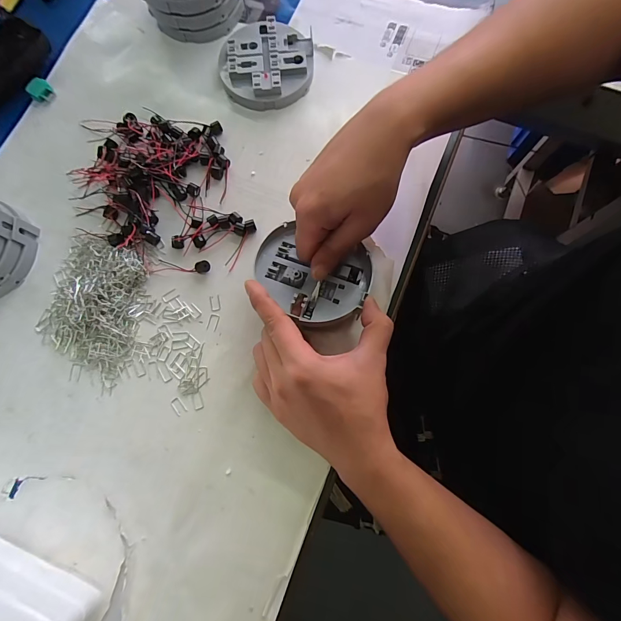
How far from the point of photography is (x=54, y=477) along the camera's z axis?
288 millimetres

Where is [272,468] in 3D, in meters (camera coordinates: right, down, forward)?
(-0.033, 0.136, 0.289)

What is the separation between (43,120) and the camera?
0.368 m

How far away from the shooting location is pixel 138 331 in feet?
1.035

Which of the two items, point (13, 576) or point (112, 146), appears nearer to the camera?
point (13, 576)

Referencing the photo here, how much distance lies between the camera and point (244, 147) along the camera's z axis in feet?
1.175

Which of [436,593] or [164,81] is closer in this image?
[436,593]

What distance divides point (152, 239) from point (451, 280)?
35.0 centimetres

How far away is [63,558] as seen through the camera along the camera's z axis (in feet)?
0.902

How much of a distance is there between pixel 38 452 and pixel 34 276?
16.6cm

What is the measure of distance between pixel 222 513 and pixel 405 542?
0.147m

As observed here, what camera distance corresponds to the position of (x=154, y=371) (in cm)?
30.9

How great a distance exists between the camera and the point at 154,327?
1.040 feet

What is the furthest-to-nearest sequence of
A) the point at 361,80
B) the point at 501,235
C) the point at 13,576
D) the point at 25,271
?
the point at 501,235, the point at 361,80, the point at 25,271, the point at 13,576

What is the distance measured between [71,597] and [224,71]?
1.599ft

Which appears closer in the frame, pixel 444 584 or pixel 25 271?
pixel 444 584

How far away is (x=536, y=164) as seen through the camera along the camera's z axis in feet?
3.321

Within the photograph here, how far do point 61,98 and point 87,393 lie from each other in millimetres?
328

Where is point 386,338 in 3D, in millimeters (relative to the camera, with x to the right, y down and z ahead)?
(59, 22, 262)

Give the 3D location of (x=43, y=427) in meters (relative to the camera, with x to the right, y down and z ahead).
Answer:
(-0.238, 0.104, 0.298)

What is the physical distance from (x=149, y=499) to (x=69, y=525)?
0.069 meters

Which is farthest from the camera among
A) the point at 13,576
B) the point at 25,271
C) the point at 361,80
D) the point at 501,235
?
the point at 501,235

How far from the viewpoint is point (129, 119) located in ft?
1.160
